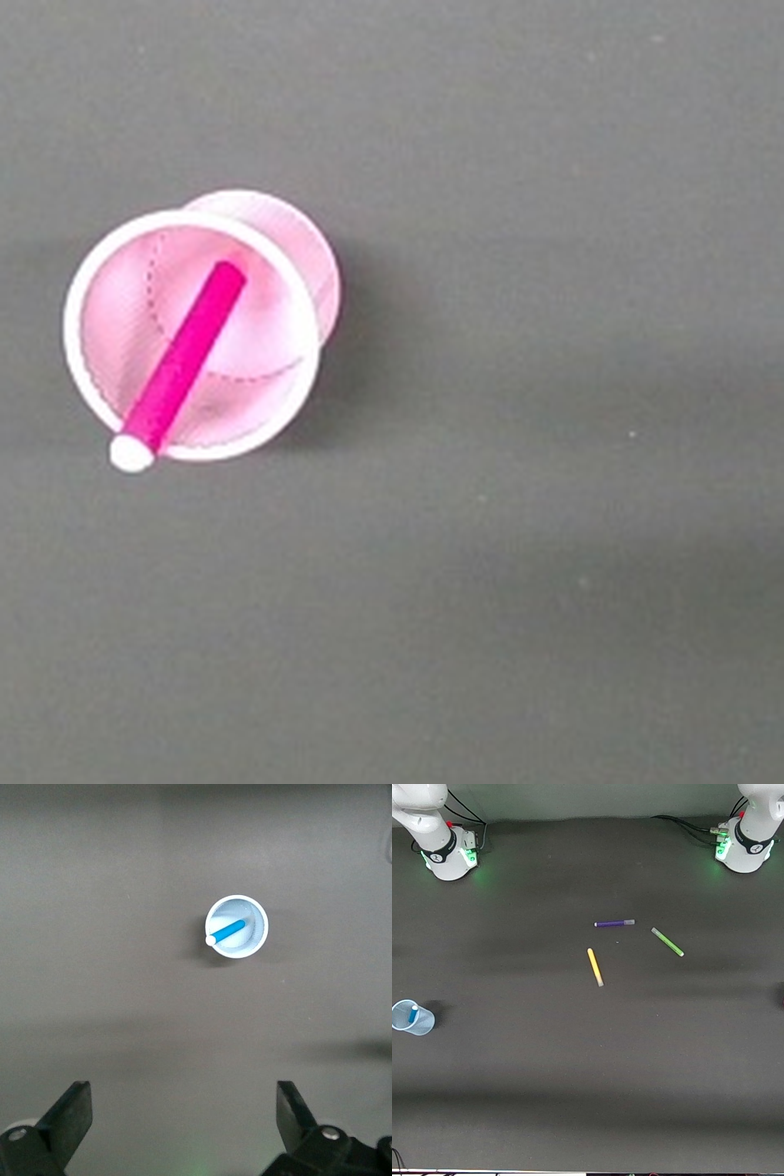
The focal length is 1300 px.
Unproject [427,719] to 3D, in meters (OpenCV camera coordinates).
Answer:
(0.017, 0.151, 0.598)

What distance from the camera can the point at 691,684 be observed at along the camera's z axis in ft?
1.914

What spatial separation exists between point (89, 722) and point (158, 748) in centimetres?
3.5

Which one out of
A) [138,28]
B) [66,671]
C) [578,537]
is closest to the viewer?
[138,28]

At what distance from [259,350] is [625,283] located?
156mm

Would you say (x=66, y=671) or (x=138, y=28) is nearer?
(x=138, y=28)

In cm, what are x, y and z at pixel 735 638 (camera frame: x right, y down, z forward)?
(15.5, 11.1, 57.6)

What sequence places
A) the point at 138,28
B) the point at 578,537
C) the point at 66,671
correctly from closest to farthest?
the point at 138,28 → the point at 578,537 → the point at 66,671

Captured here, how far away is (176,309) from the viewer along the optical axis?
548mm

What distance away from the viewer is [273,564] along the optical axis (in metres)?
0.585

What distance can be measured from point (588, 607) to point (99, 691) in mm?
230

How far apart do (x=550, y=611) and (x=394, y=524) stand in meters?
0.081

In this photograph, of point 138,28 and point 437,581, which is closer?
point 138,28

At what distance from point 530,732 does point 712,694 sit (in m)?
0.084

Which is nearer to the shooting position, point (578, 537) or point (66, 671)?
point (578, 537)

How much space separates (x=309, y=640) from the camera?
1.945 feet

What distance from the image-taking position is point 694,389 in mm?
549

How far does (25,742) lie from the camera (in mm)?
618

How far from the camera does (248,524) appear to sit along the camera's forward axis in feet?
1.907

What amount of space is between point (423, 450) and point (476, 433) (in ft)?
0.080

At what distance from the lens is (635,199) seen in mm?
532

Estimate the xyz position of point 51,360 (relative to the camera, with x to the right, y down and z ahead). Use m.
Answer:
(-0.146, -0.013, 0.569)

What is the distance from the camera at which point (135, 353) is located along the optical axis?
1.682 feet
